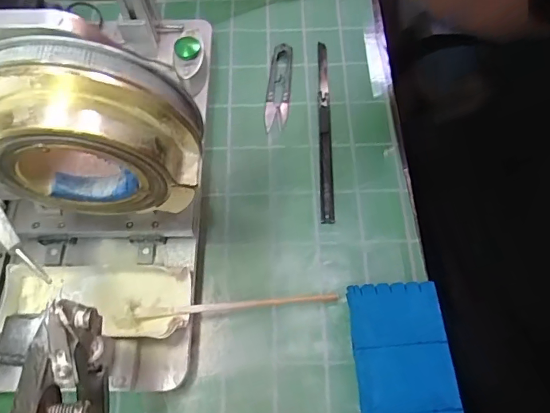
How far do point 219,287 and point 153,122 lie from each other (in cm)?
17.2

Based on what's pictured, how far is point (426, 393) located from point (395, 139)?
0.710ft

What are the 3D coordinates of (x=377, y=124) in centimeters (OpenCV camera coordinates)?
(9.6, -7.7, 41.2)

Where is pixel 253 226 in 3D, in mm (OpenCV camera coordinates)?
(-18, 17, 375)

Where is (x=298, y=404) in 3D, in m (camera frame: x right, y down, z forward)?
(0.017, 0.144, 0.320)

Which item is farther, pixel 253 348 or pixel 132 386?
pixel 253 348

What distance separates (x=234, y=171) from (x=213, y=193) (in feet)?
0.089

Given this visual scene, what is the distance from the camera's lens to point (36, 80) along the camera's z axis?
0.192 metres

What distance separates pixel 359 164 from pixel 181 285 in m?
0.188

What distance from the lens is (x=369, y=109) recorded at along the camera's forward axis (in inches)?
16.45

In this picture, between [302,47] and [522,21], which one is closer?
[522,21]

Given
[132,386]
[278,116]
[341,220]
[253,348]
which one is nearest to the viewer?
[132,386]

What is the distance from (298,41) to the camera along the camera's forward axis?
0.450 m

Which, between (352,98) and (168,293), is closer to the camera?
(168,293)

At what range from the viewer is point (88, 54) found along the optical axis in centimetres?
19.8

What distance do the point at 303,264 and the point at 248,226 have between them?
5.7cm

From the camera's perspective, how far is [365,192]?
38.7 cm

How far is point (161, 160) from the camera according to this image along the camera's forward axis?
0.724 ft

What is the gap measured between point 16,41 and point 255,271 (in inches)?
9.01

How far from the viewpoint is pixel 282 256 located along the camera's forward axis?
14.34 inches

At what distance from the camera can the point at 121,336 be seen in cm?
31.6

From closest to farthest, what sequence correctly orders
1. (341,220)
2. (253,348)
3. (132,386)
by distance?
(132,386)
(253,348)
(341,220)

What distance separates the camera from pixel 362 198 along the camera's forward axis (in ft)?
1.264
